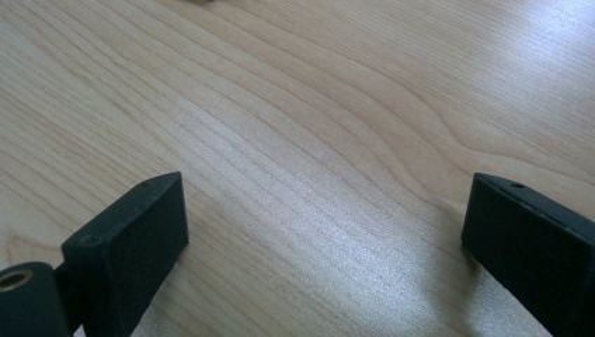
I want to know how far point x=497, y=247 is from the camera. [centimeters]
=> 7.4 centimeters
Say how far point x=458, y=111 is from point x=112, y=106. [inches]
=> 5.5 inches
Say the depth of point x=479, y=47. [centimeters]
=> 13.8 centimeters
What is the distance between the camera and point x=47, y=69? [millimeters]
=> 134 millimeters
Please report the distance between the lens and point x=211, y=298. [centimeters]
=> 9.2 centimeters
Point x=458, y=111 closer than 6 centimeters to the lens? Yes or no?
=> No
